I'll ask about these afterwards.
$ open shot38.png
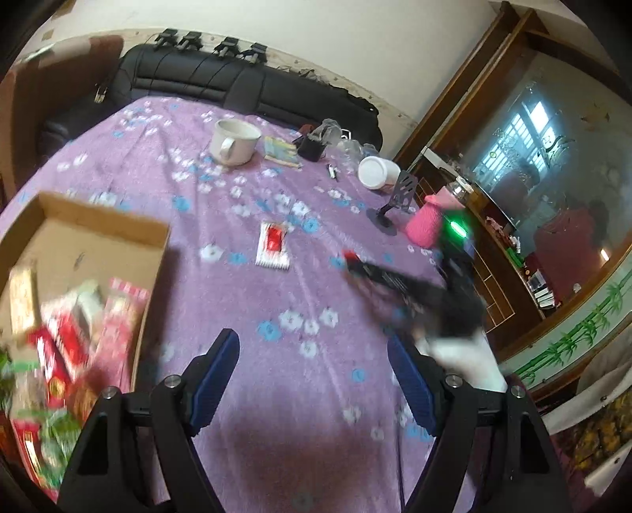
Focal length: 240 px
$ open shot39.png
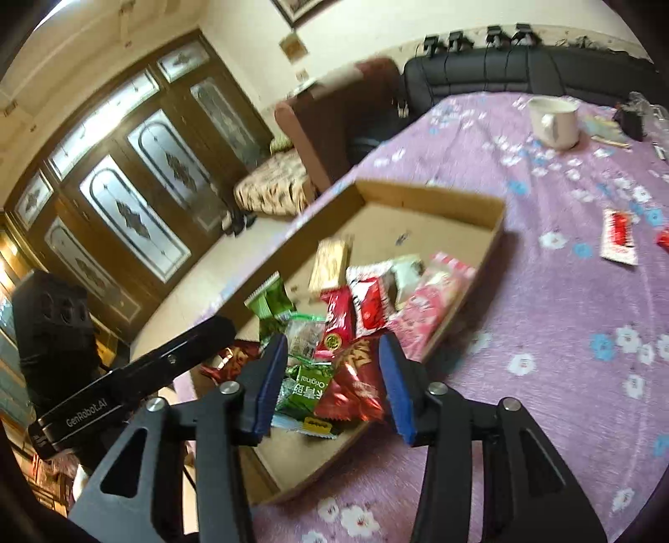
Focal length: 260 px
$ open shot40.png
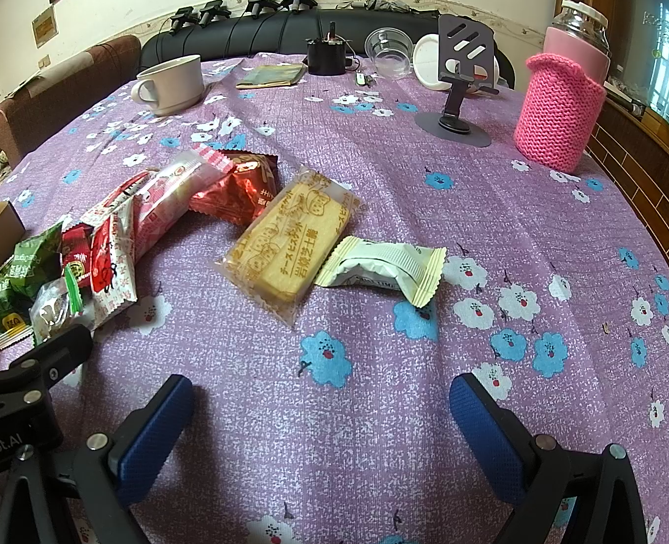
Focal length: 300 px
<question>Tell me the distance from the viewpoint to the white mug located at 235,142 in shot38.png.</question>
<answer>Measured from the camera, the white mug located at 235,142 in shot38.png is 13.2 inches away.</answer>
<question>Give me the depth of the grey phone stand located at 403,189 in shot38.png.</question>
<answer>The range from the camera to the grey phone stand located at 403,189 in shot38.png is 17.9 inches.</answer>
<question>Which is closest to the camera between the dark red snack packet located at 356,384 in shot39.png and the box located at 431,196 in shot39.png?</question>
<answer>The nearer to the camera, of the dark red snack packet located at 356,384 in shot39.png and the box located at 431,196 in shot39.png, is the dark red snack packet.</answer>
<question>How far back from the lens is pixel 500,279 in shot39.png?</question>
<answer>Pixel 500,279 in shot39.png appears at a camera distance of 6.8 inches.</answer>
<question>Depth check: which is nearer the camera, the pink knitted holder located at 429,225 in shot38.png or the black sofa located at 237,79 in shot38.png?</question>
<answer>Weighing the pink knitted holder located at 429,225 in shot38.png against the black sofa located at 237,79 in shot38.png for camera distance, the nearer is the pink knitted holder.</answer>
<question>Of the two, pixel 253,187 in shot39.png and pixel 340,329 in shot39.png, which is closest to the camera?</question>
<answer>Between pixel 253,187 in shot39.png and pixel 340,329 in shot39.png, the one more in the foreground is pixel 340,329 in shot39.png.</answer>
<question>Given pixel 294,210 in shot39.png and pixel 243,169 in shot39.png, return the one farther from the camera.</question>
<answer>Depth comparison of pixel 294,210 in shot39.png and pixel 243,169 in shot39.png: the farther is pixel 243,169 in shot39.png.</answer>
